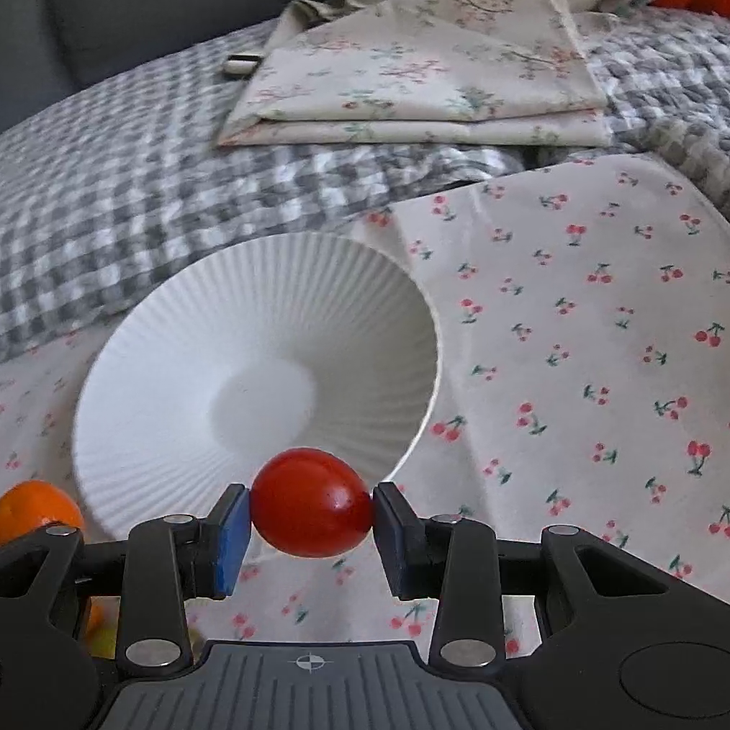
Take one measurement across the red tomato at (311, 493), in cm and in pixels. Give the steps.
Actual size ~ 2.8 cm
Opposite edges: (311, 448), (311, 556)
Size in the image = 556 - 448 = 108 px
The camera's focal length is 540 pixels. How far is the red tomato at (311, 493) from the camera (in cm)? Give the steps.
Distance = focal length * actual size / size in the image = 540 * 2.8 / 108 = 14.0 cm
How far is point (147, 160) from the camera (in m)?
0.445
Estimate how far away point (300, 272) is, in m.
0.333
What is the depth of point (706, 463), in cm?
20.3
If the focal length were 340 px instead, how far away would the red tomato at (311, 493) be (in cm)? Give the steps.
Distance = focal length * actual size / size in the image = 340 * 2.8 / 108 = 8.8 cm
